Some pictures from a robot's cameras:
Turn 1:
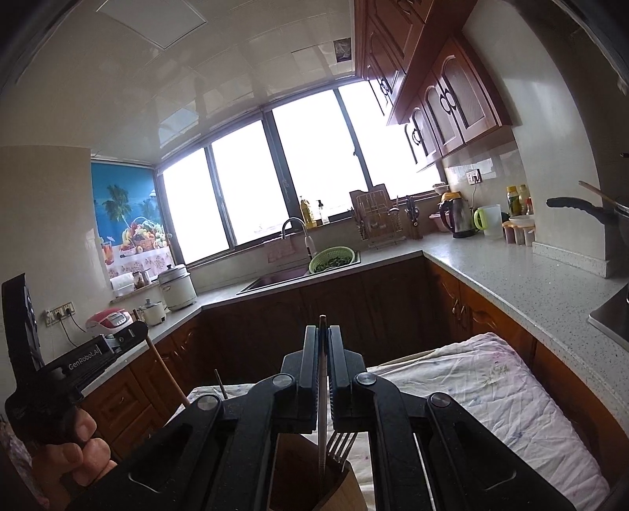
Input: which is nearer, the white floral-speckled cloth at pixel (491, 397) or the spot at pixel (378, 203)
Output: The white floral-speckled cloth at pixel (491, 397).
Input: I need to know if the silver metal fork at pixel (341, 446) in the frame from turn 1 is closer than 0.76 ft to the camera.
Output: Yes.
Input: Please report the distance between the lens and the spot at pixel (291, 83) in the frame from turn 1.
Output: 5.2 ft.
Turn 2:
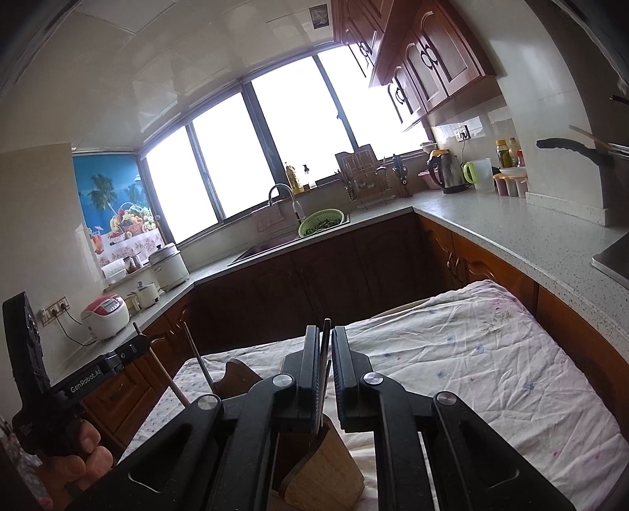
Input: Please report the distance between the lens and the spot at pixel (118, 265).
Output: 4.5 ft.
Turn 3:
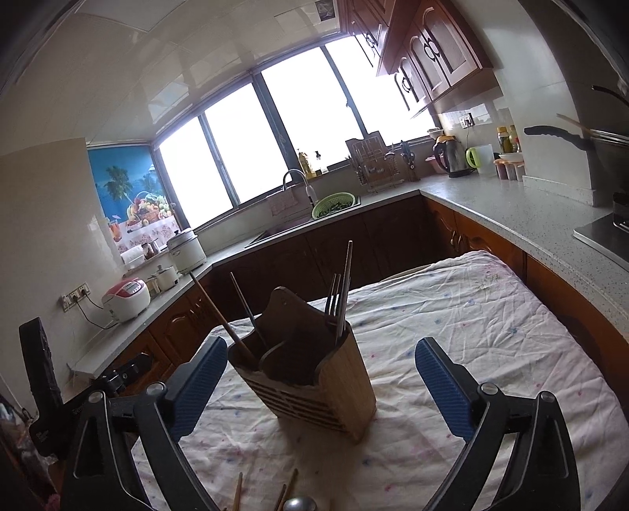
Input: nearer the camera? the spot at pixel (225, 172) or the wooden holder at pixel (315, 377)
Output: The wooden holder at pixel (315, 377).
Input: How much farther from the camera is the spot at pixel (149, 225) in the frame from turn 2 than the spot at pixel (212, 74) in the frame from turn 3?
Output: 1.8 ft.
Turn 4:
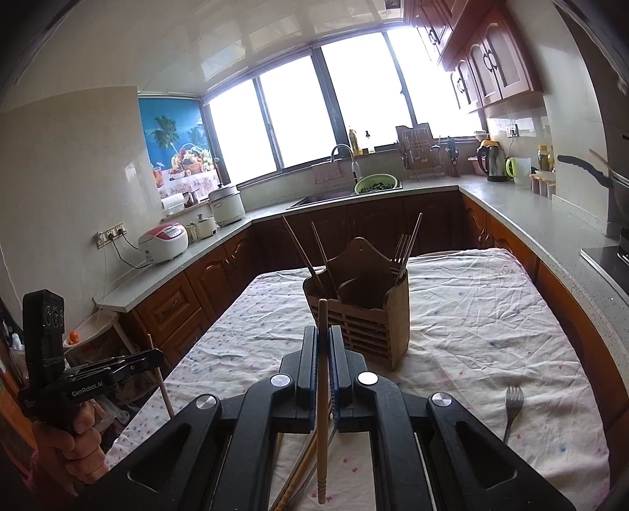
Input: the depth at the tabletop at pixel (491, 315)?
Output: 1.2 ft.
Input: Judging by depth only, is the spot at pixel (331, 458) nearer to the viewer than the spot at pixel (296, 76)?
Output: Yes.
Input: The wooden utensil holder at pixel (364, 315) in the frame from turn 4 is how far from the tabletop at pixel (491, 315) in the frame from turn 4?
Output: 0.9 ft.
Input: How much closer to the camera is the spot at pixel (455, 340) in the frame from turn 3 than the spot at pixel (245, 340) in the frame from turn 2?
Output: 4.2 ft.
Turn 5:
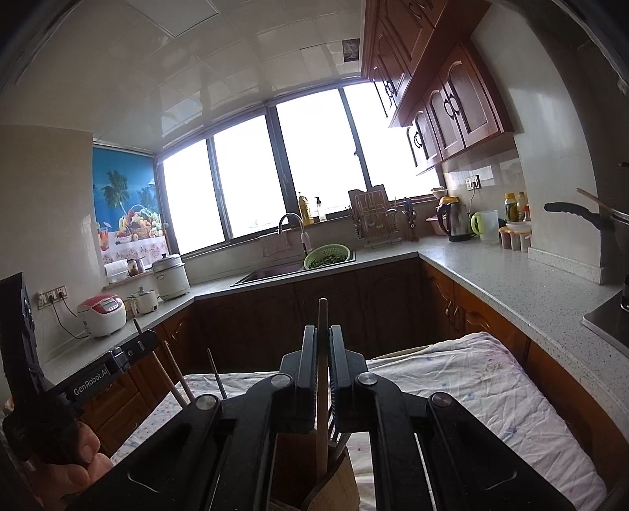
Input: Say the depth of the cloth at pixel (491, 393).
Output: 0.9 ft.
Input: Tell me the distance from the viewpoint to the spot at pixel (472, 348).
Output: 1.3 ft.
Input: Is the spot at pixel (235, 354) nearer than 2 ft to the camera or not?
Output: No.
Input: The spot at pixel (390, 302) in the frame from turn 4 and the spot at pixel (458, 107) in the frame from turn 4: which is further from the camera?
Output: The spot at pixel (458, 107) in the frame from turn 4.
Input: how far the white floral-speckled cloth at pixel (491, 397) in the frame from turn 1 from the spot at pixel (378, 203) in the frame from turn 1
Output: 4.8 ft.
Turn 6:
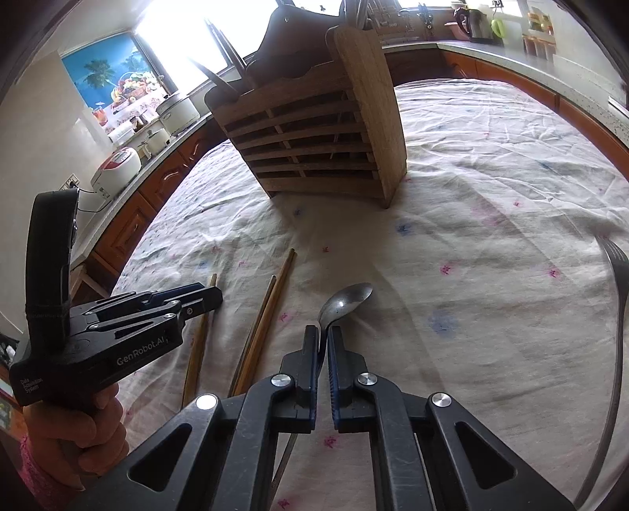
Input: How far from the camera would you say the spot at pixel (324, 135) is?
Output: 0.5 ft.
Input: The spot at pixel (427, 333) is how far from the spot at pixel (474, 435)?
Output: 0.2 ft.
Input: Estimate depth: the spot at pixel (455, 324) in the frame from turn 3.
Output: 1.1 ft.
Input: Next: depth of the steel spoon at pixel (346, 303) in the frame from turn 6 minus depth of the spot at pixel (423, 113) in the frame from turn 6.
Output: -0.4 ft.
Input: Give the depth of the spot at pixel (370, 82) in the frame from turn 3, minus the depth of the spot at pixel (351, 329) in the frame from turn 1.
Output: 0.7 ft.
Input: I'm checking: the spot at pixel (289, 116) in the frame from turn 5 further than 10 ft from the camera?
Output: No.
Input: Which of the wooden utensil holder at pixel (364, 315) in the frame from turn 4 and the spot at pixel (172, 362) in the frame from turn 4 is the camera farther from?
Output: The spot at pixel (172, 362) in the frame from turn 4.
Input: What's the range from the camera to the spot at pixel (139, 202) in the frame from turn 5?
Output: 5.8 ft.
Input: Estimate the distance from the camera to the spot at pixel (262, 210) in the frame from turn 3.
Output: 6.5 ft.
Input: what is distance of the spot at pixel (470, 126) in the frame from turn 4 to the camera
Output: 4.9 ft.
